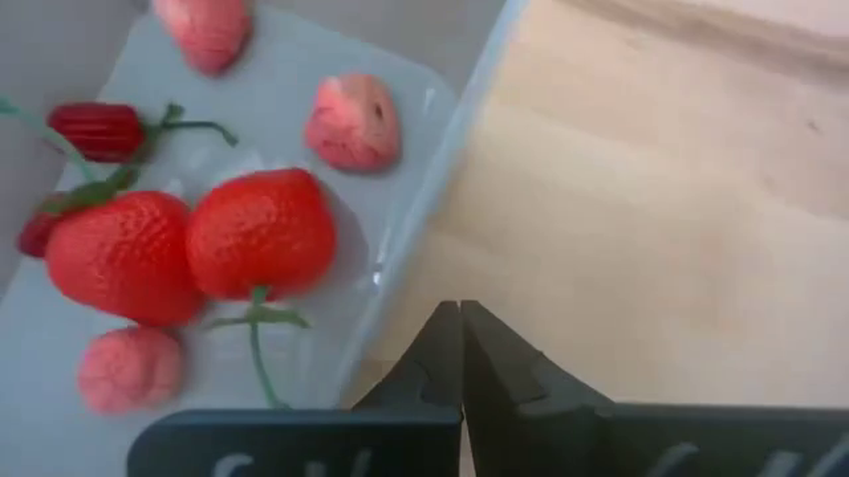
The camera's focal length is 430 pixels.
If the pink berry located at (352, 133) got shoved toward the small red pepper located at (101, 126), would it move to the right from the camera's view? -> no
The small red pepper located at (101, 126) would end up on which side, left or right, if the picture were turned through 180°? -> right
